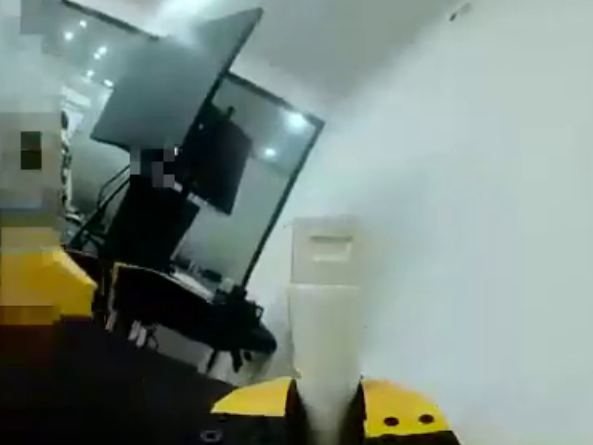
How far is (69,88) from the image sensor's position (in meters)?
2.327

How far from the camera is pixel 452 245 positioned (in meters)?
0.649

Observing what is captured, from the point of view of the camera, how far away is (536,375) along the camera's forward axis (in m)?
0.333

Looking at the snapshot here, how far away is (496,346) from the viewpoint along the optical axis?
1.403 feet

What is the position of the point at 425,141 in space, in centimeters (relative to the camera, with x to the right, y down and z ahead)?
(39.7, -25.4, 98.3)

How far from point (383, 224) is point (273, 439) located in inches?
38.29

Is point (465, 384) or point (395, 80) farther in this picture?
point (395, 80)

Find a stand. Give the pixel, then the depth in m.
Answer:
(167,100), 0.672 m

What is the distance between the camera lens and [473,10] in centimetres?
105.5

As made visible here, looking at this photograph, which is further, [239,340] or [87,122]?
[87,122]

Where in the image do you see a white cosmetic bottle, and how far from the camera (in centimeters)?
(324, 338), 9.7 centimeters

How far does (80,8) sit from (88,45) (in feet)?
1.850

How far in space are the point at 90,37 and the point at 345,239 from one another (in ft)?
11.372

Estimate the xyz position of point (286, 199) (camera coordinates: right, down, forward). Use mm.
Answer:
(-83, -182, 2658)

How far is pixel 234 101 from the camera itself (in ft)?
8.748

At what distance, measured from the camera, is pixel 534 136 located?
531 mm

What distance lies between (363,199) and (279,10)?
147.4 centimetres

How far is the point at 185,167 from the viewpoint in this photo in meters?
1.117

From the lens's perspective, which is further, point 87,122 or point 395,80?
point 87,122
